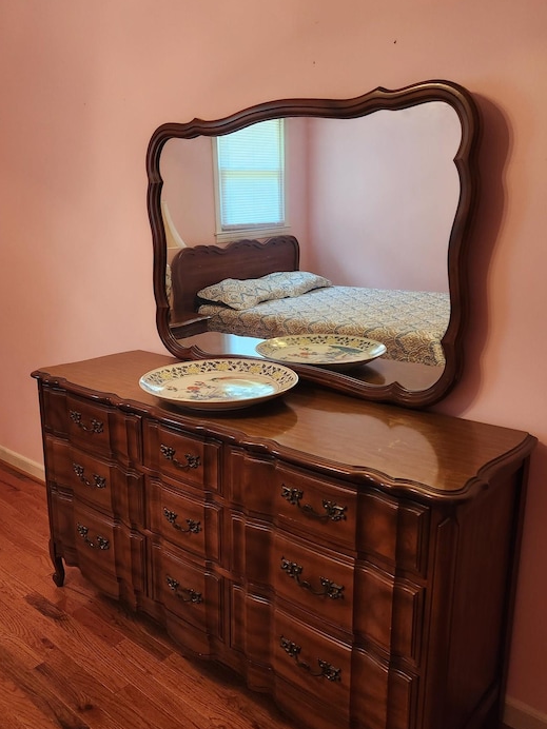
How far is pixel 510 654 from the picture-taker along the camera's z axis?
5.69ft

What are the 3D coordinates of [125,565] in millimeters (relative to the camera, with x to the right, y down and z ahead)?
(-490, 666, 2067)

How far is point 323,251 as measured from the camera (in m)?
1.90

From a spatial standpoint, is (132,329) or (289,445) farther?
(132,329)

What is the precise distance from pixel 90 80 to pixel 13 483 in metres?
2.05

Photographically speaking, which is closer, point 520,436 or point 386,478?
point 386,478

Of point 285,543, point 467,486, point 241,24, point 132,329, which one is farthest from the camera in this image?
point 132,329

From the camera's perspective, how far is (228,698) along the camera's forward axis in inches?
72.7

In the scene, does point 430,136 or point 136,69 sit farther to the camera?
point 136,69

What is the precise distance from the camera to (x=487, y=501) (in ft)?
4.79

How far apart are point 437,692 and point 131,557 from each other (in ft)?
3.47

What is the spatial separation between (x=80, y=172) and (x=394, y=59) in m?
1.49

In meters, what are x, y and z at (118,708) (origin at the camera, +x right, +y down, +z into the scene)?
(-0.45, 1.00, 1.81)

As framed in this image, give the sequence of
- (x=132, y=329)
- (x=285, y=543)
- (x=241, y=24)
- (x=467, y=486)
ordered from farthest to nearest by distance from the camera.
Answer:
1. (x=132, y=329)
2. (x=241, y=24)
3. (x=285, y=543)
4. (x=467, y=486)

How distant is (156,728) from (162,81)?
6.78 feet

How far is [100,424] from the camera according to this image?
201 cm

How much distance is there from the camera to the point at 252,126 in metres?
1.96

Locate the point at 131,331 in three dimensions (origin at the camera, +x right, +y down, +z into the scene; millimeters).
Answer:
(-594, -138, 2605)

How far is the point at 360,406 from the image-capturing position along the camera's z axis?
1.79 metres

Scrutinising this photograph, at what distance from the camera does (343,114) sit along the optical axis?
173 centimetres

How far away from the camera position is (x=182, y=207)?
2225 millimetres

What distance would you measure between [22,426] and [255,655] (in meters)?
2.17

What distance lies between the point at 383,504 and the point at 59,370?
1376mm
